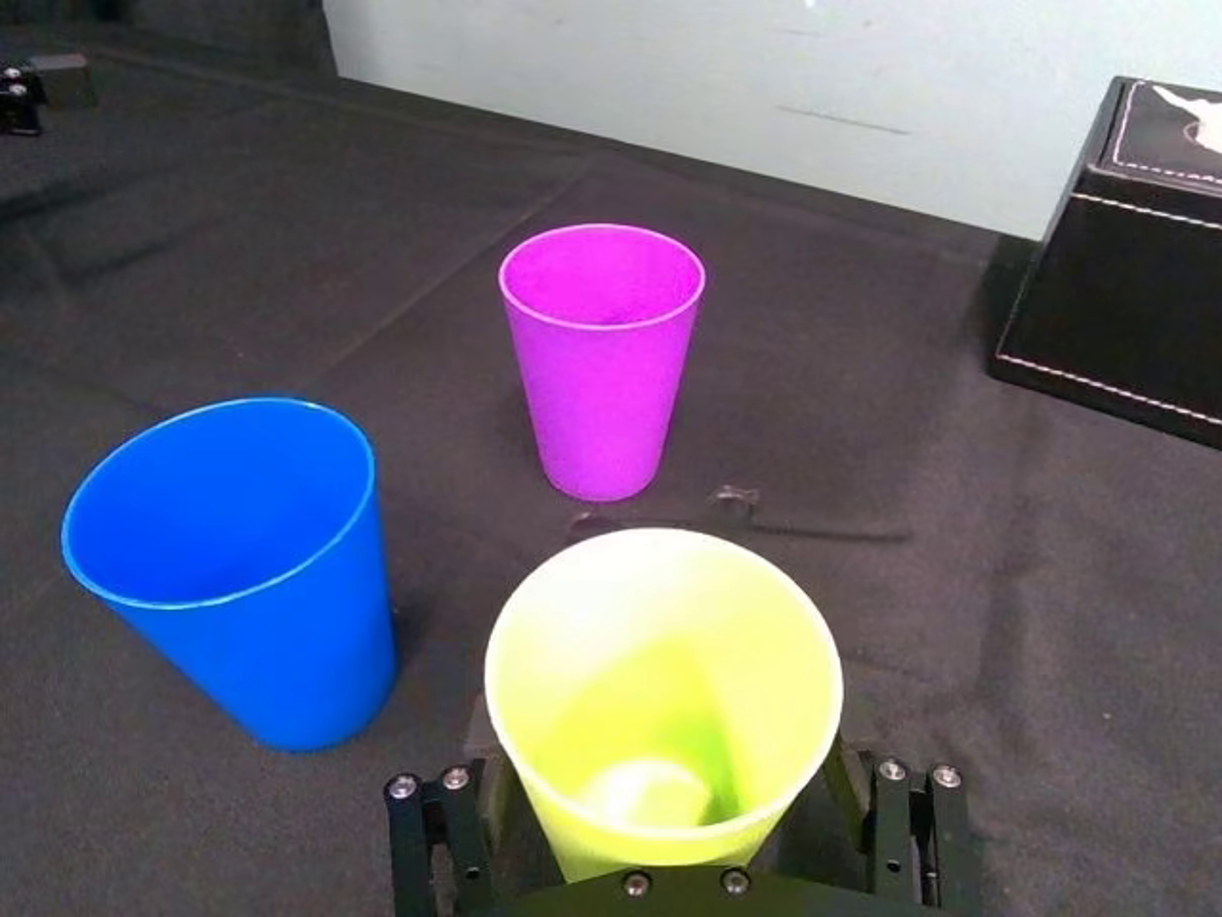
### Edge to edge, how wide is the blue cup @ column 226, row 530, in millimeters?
Roughly 85 millimeters.

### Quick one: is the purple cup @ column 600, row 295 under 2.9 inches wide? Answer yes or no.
Yes

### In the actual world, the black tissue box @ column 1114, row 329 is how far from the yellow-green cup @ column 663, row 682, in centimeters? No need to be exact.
That's roughly 25 centimeters.

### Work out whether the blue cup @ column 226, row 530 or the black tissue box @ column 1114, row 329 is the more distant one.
The black tissue box, by depth.

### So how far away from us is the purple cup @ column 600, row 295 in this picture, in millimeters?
271 millimeters or so.

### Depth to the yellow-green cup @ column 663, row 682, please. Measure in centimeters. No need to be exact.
About 18 centimeters.

